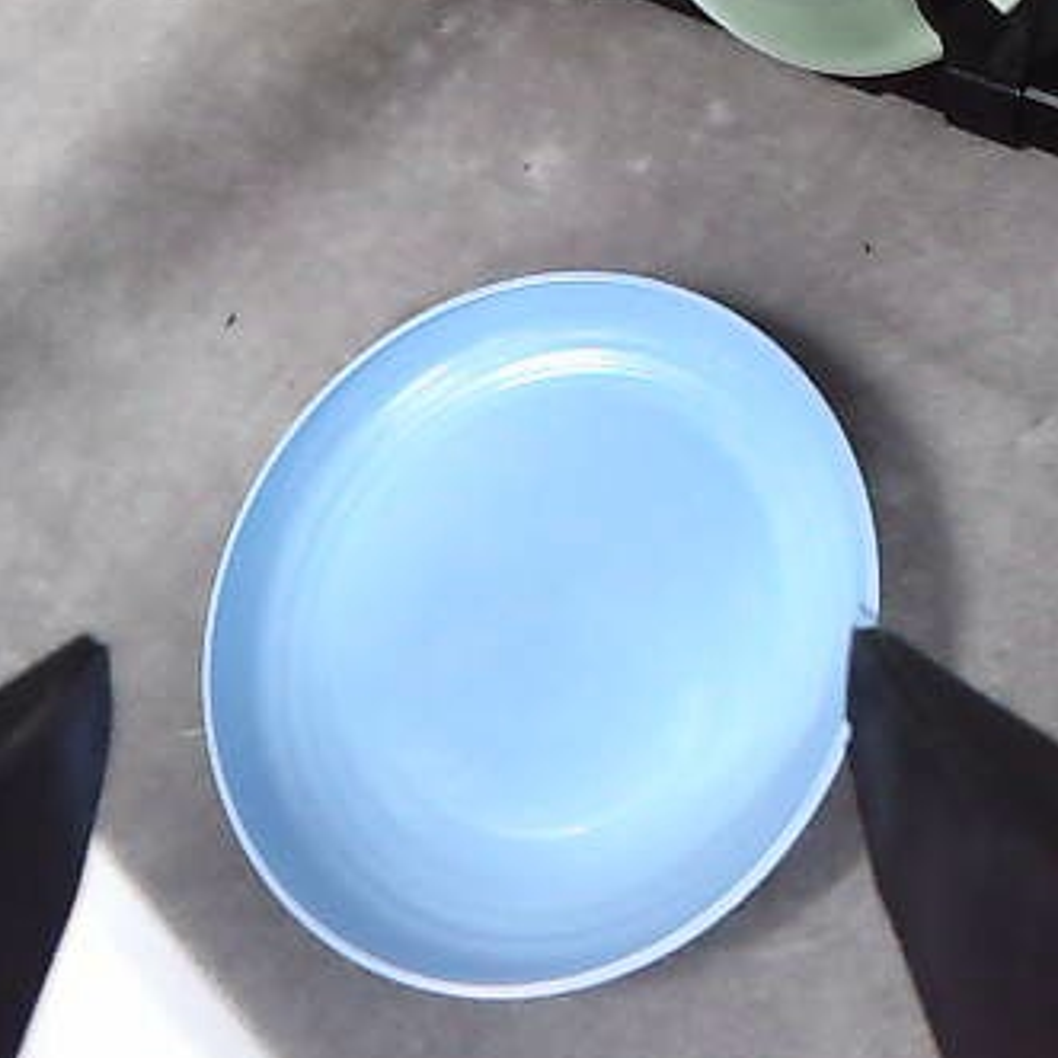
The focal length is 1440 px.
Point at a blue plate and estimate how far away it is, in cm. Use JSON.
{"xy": [544, 592], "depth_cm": 40.4}
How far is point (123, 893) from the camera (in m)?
0.434
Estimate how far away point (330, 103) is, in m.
0.549
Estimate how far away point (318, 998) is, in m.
0.392
